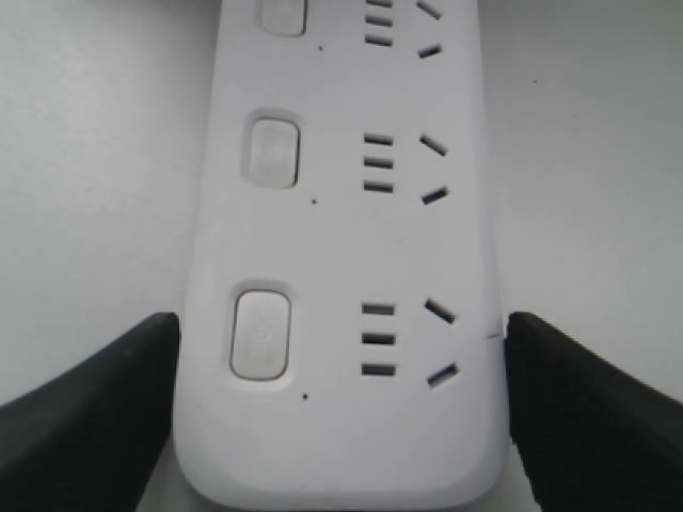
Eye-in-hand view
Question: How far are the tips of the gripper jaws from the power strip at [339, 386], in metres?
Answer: About 0.012 metres.

